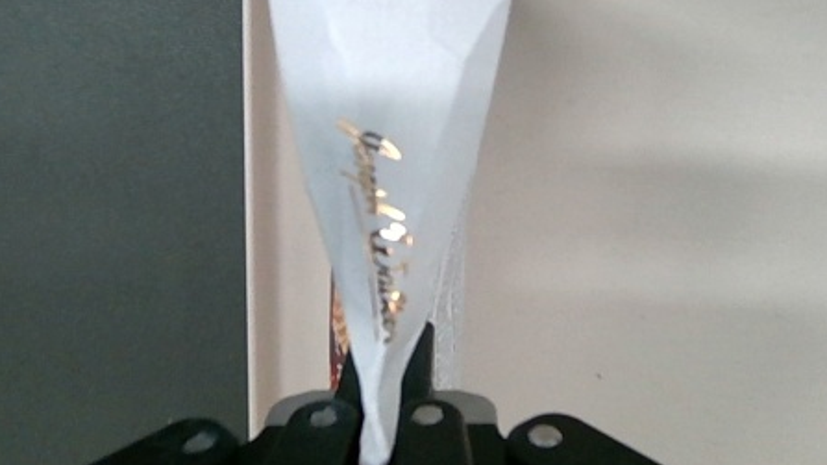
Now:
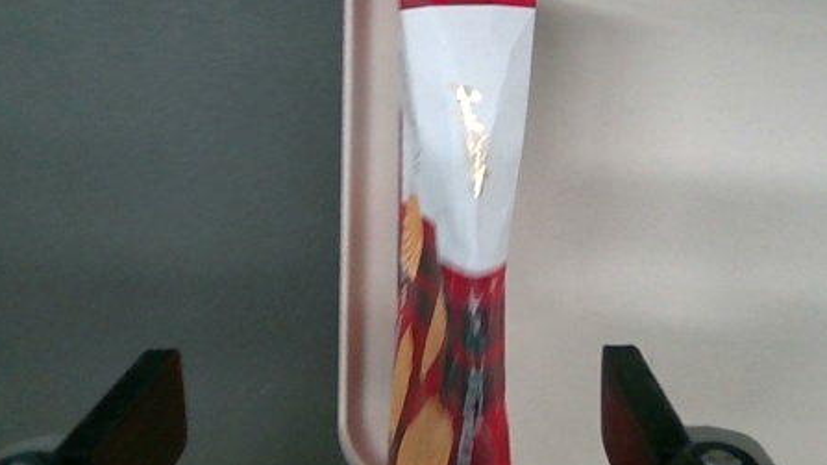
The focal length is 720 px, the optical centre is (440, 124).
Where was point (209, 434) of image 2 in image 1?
out of view
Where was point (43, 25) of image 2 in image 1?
out of view
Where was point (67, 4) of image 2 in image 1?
out of view
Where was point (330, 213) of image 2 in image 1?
[235, 224]
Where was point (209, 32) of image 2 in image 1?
[92, 21]
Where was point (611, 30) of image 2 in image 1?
[546, 11]
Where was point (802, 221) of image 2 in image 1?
[763, 221]
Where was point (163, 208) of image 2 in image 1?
[45, 222]
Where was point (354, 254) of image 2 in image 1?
[263, 270]
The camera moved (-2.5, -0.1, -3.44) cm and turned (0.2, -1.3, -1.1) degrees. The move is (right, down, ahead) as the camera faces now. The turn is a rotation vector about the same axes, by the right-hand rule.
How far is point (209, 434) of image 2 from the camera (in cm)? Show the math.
Same point in image 1: out of view, so can't triangulate
Depth ≈ 31.5 cm
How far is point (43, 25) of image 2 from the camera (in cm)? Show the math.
Same point in image 1: out of view, so can't triangulate
Depth ≈ 30.3 cm
